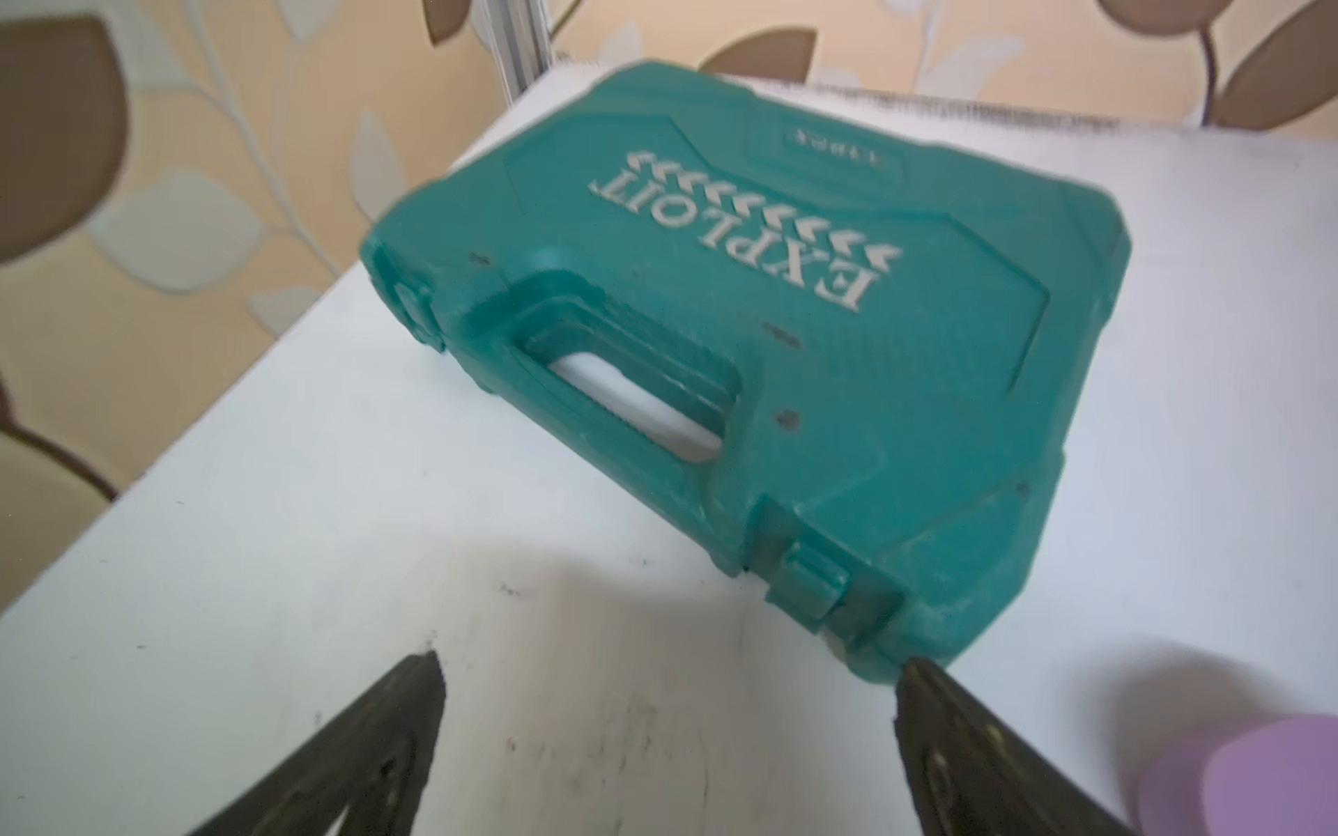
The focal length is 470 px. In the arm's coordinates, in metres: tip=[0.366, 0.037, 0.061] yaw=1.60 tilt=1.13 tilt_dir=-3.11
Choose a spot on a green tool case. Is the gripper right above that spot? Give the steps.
Green tool case: at (796, 290)
Where the gripper would land: (667, 716)
Gap right in the image ≈ 0.042 m
Gap up in the image ≈ 0.106 m
Image right, in the arm's axes = (cos(yaw), sin(yaw)) = (cos(1.60), sin(1.60)) = (-0.029, 1.000)
Image up, in the arm's axes = (-sin(yaw), cos(yaw)) = (-1.000, -0.029)
Move = gap right · image right + gap up · image up = 0.042 · (-0.029, 1.000) + 0.106 · (-1.000, -0.029) = (-0.107, 0.039) m
Goal = tip + move = (0.366, 0.037) + (-0.107, 0.039) = (0.259, 0.076) m
Length of the move = √((-0.107)² + 0.039²) = 0.114 m
Lined up (within 0.02 m)? 0.114 ≥ 0.02, so no
